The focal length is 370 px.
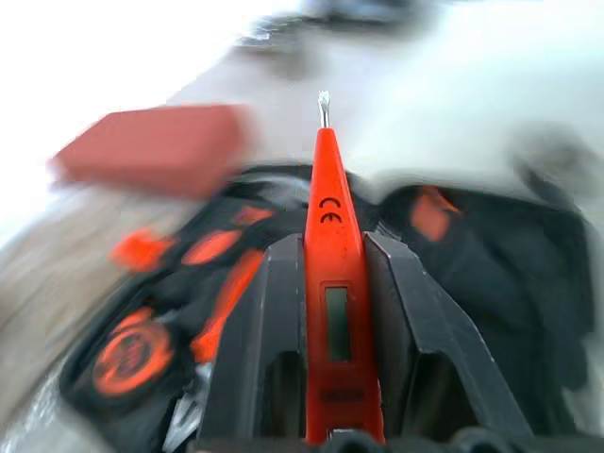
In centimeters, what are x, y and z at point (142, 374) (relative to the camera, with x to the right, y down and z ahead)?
(-10.6, 9.7, 24.4)

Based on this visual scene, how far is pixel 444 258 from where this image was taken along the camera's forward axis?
239mm

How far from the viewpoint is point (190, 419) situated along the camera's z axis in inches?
8.65

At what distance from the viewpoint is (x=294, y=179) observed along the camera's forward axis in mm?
337

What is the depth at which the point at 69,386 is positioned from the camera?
0.254m

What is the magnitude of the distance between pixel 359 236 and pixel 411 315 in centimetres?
3.3

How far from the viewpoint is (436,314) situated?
0.064 m

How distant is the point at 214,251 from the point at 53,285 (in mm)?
180

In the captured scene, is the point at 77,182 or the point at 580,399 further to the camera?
the point at 77,182

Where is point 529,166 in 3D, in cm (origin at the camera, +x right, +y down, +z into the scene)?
(18.2, -5.0, 29.1)

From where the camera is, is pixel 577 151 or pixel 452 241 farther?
pixel 577 151

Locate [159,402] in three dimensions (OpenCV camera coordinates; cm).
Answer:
(-8.9, 11.0, 23.1)

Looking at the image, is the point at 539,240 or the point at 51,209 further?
the point at 51,209

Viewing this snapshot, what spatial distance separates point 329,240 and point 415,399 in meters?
0.040

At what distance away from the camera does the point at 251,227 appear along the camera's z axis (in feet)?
1.013

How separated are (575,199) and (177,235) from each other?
0.318 meters

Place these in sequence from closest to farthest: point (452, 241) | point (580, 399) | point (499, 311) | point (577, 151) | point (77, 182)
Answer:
point (580, 399)
point (499, 311)
point (452, 241)
point (577, 151)
point (77, 182)

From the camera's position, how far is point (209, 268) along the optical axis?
0.289 meters

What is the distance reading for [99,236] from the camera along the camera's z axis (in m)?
0.384

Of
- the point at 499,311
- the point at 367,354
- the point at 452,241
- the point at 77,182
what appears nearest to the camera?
the point at 367,354

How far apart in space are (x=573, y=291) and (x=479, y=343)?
19.0 centimetres

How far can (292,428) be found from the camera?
62 mm

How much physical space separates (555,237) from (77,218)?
0.461 m
